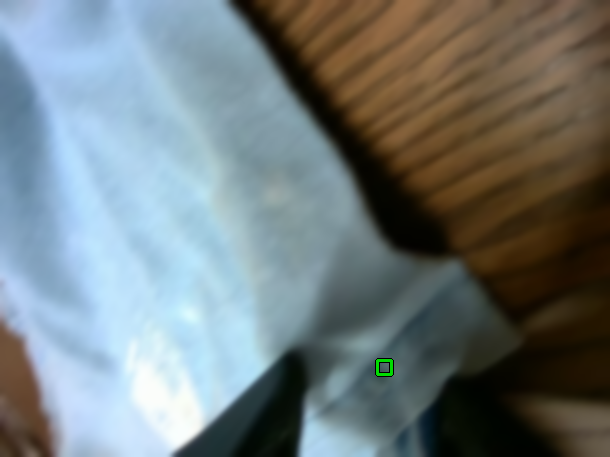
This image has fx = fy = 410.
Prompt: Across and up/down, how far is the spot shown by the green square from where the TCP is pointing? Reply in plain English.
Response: Adjust 0.4 cm right and 0.6 cm up.

